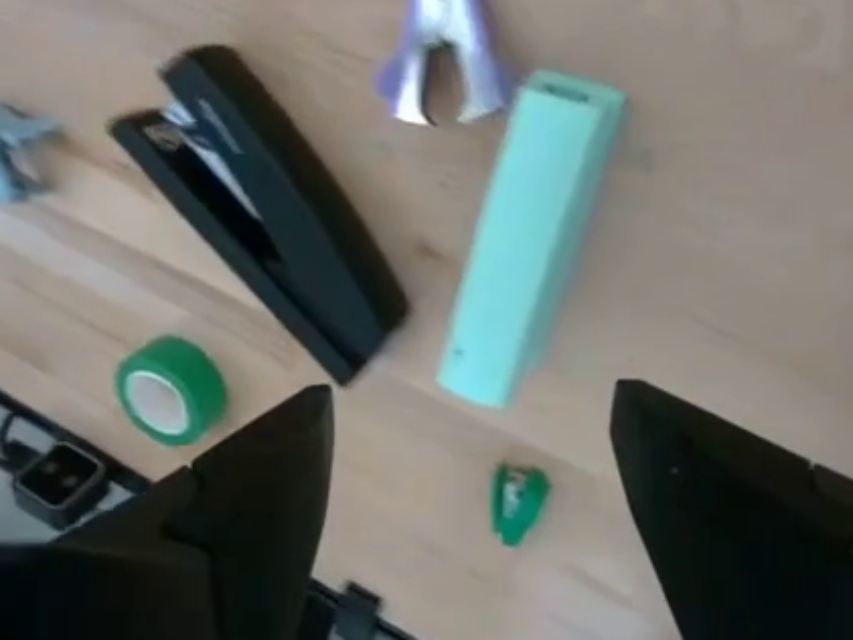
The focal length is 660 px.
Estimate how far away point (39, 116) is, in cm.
36.2
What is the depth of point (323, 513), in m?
0.097
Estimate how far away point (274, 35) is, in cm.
28.0
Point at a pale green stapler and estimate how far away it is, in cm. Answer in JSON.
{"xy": [564, 120], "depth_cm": 21.0}
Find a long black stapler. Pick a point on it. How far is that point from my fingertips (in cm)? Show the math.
Where the fingertips would meet: pixel (470, 407), depth ≈ 10.9 cm
Long black stapler: pixel (217, 148), depth ≈ 27.6 cm
Forward = object depth − fingertip depth = 27.6 − 10.9 = 16.7 cm
Right of the fingertips ≈ -9.1 cm
Down from the fingertips ≈ -8.1 cm
Total distance = √(forward² + right² + down²) = √(16.7² + (-9.1)² + (-8.1)²) = 20.7 cm
